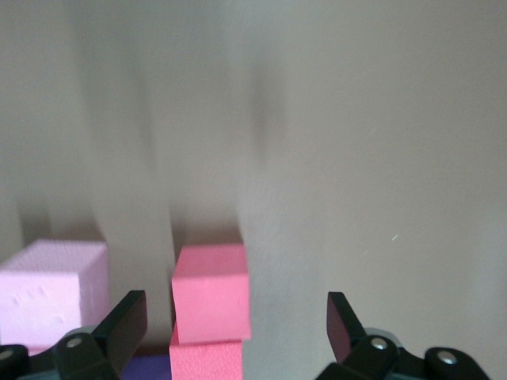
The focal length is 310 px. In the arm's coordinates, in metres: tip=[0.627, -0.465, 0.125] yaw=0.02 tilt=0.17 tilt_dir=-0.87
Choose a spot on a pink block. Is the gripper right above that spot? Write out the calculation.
Pink block: pixel (210, 277)
Spot straight below the gripper: (229, 228)
Error right in the picture: about -0.016 m
Error up in the picture: about -0.013 m
Picture right, in the arm's axes = (cos(yaw), sin(yaw)) = (cos(0.02), sin(0.02)) = (1.000, 0.020)
Picture up, in the arm's axes = (-sin(yaw), cos(yaw)) = (-0.020, 1.000)
Move = error right * picture right + error up * picture up = -0.016 * (1.000, 0.020) + (-0.013) * (-0.020, 1.000) = (-0.016, -0.013) m
Goal = tip + move = (0.627, -0.465) + (-0.016, -0.013) = (0.611, -0.478) m
Distance to move = sqrt((-0.016)^2 + (-0.013)^2) = 0.021 m
Lined up (within 0.02 m)? 0.021 >= 0.02, so no
